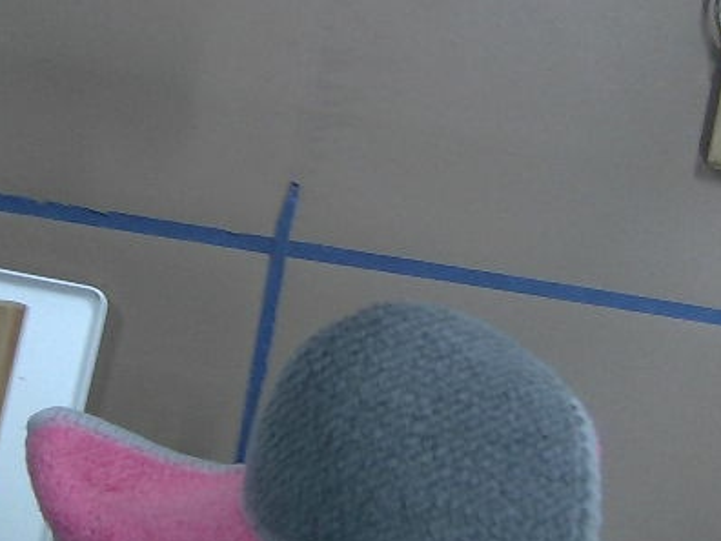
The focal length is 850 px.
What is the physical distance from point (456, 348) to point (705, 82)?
1.401 ft

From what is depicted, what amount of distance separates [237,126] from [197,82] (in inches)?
1.29

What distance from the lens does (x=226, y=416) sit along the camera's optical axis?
19.23 inches

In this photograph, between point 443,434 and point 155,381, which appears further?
point 155,381

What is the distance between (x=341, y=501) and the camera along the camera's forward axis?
0.550 ft

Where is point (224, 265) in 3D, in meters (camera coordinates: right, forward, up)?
(-0.077, 0.483, 0.003)

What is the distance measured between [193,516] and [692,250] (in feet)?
1.39

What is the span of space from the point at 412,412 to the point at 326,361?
0.02 m

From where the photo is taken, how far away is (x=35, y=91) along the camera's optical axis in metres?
0.46

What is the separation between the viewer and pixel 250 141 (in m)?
0.48

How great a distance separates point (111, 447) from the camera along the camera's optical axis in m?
0.23

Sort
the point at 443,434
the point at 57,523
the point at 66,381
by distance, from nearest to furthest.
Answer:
1. the point at 443,434
2. the point at 57,523
3. the point at 66,381

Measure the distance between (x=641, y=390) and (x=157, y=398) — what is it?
0.965 feet

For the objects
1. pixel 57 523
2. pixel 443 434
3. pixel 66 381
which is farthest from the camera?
pixel 66 381

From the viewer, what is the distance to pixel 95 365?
0.47 meters

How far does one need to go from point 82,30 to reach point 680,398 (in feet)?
1.38

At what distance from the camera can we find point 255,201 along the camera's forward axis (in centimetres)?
48.4

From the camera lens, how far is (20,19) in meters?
0.46

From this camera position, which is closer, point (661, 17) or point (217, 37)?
point (217, 37)

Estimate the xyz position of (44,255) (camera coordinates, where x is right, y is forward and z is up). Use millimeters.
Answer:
(-174, 466, 8)

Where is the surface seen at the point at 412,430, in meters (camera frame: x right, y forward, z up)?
(0.010, 0.163, -0.031)

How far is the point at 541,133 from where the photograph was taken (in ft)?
1.68

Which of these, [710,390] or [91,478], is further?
[710,390]
